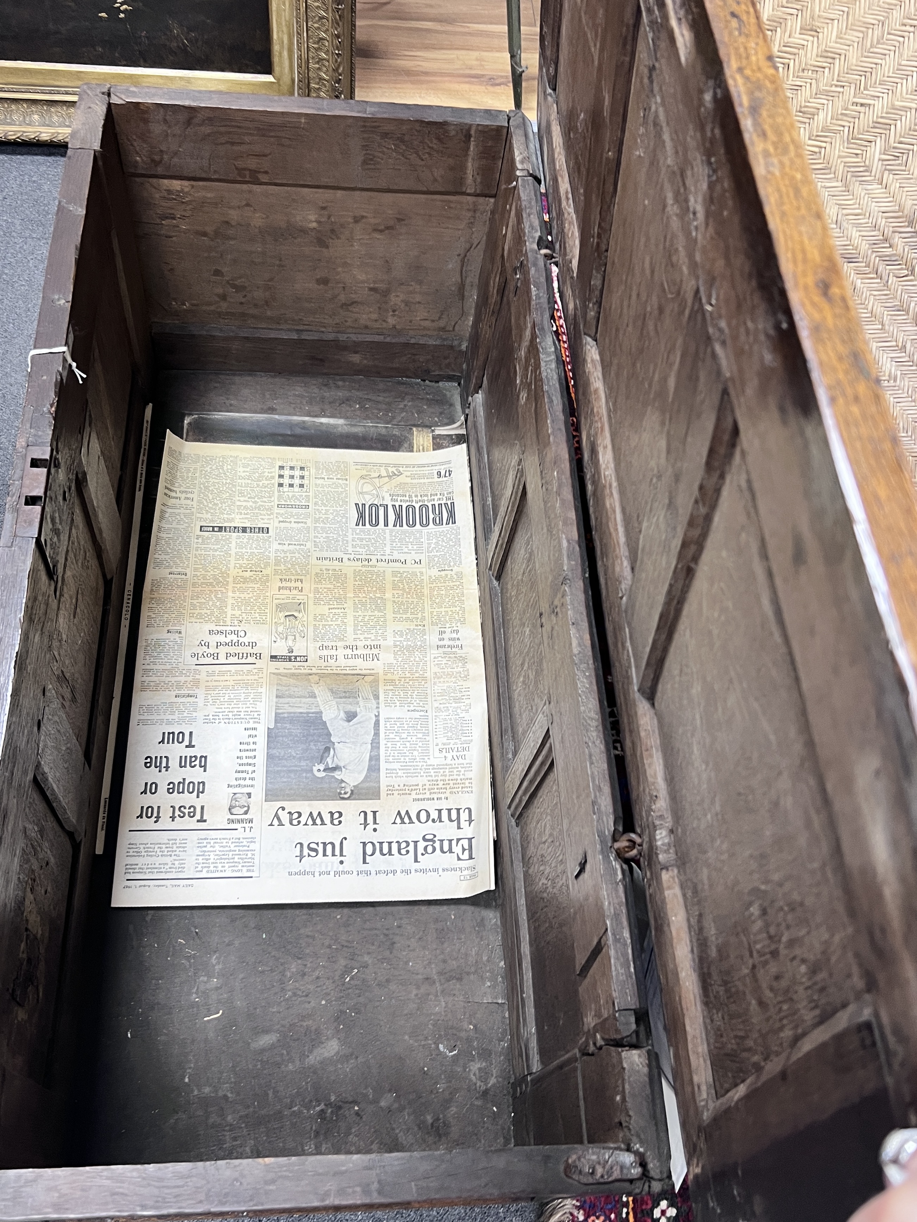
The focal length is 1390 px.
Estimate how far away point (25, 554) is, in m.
1.192
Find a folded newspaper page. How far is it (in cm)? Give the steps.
Position in the image: (306, 683)
Edge pixels: (291, 900), (324, 452)
Span in the image = √((324 - 291)² + (900 - 452)²) = 449 px
Actual span ≈ 50.0 cm
Distance = focal length × actual span / span in the image = 1390 × 50.0 / 449 = 154.8 cm
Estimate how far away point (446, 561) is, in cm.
165.6
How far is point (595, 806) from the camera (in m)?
1.159
